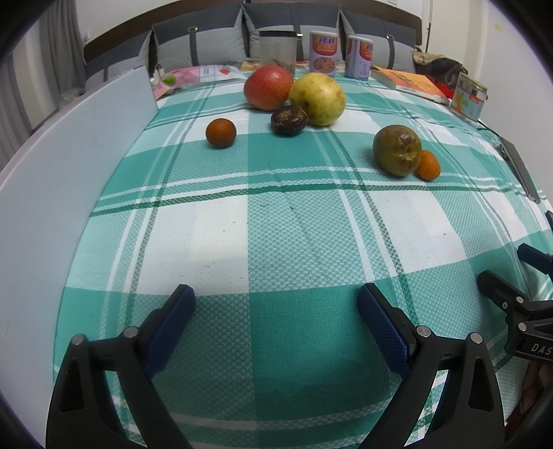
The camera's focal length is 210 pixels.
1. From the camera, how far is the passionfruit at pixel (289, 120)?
7.8 in
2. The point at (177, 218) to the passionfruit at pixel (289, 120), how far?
5.6 in
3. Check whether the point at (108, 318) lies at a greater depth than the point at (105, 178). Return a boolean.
false
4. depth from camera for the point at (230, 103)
11.3 in
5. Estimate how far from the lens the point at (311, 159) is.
7.3 in
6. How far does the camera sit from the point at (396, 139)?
5.8 in
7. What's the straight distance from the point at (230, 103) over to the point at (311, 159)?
7.7 in
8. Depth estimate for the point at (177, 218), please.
5.9 in
